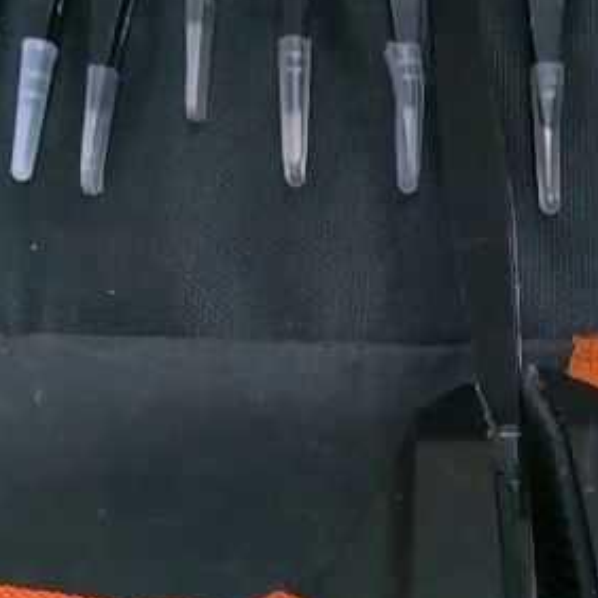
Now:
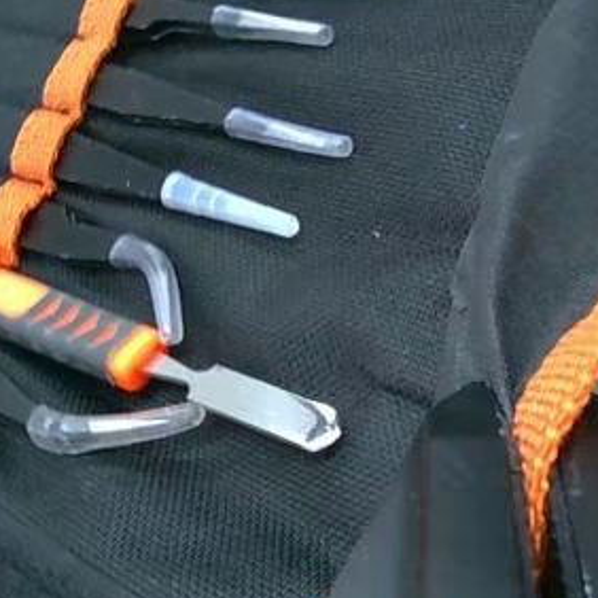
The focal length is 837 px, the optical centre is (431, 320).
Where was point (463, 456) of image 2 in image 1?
on the gripper
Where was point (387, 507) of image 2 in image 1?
on the gripper
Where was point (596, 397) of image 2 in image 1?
on the gripper
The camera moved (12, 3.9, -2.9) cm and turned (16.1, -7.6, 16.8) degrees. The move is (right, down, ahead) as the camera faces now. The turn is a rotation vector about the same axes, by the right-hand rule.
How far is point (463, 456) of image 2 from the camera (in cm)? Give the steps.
Same point in image 1: it moves with the camera, so can't triangulate
Depth ≈ 7.1 cm
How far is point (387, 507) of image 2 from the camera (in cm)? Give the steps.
Same point in image 1: it moves with the camera, so can't triangulate
Depth ≈ 6.9 cm
